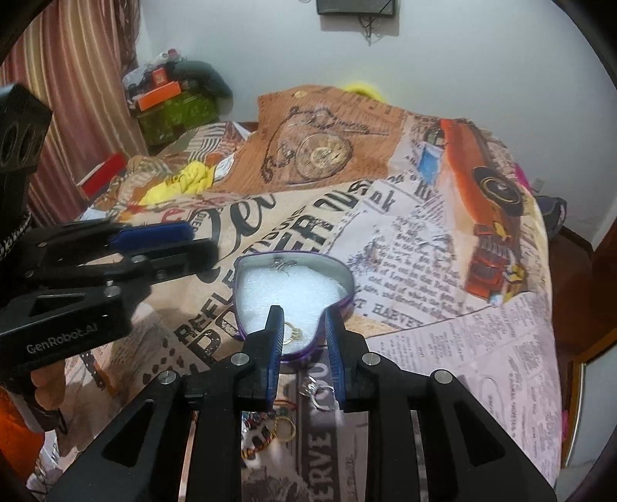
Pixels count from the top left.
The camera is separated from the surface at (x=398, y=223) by 0.258 m.
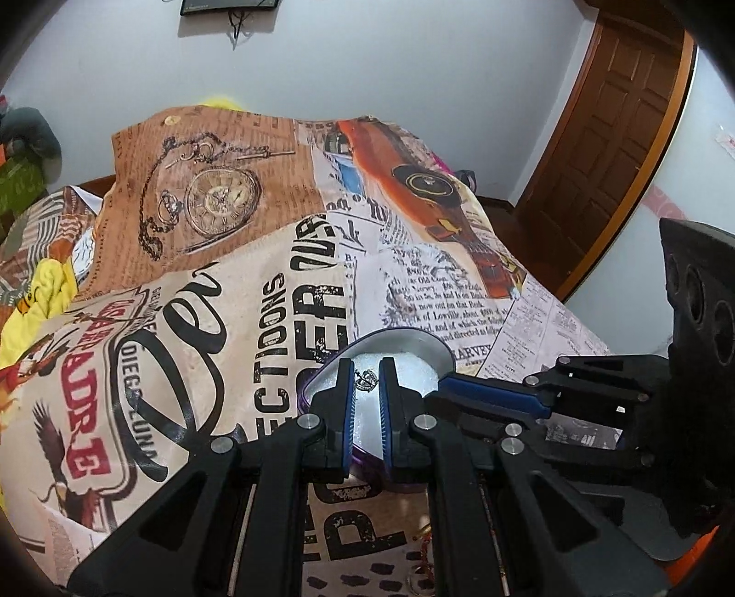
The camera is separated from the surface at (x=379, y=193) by 0.506 m.
